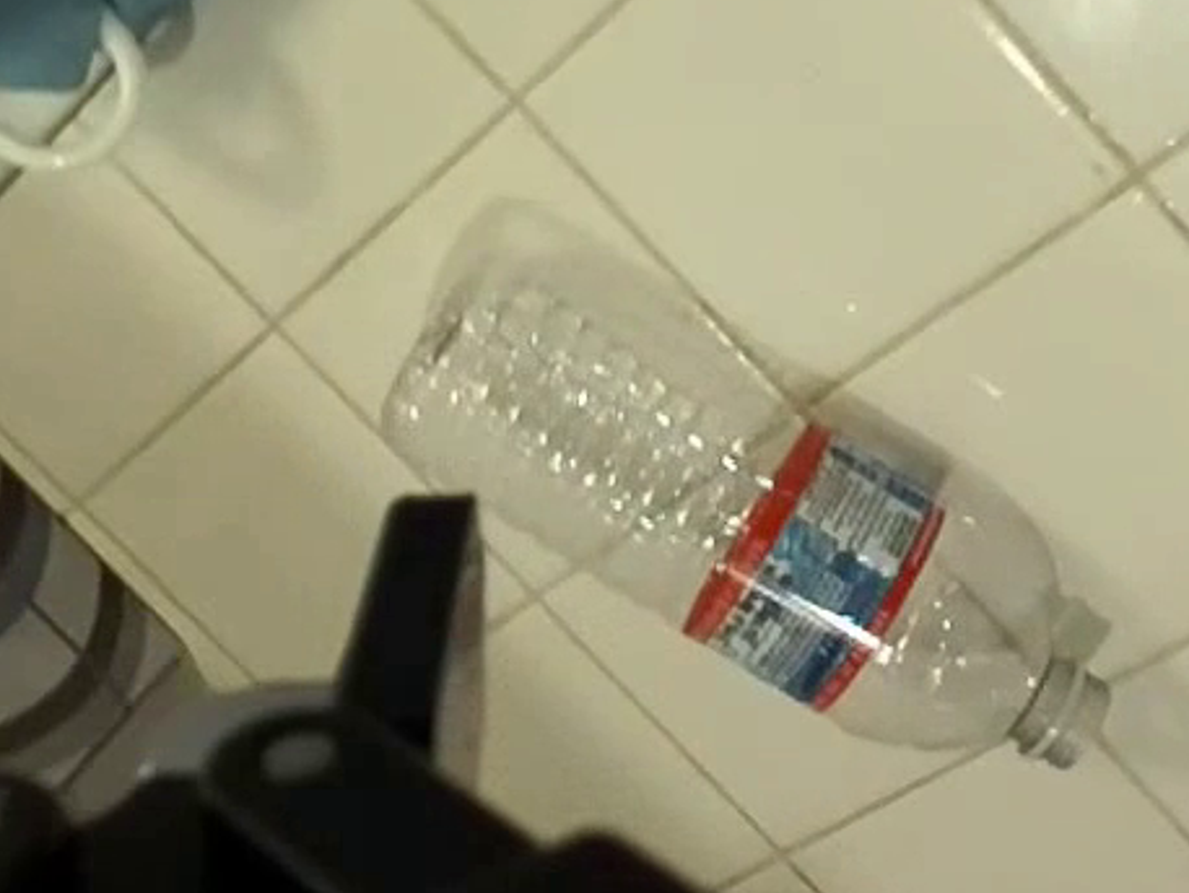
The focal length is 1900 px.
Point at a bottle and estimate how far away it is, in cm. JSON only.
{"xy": [790, 528], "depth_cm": 45.6}
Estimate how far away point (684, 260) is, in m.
0.495
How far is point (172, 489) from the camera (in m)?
0.593
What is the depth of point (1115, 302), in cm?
46.1
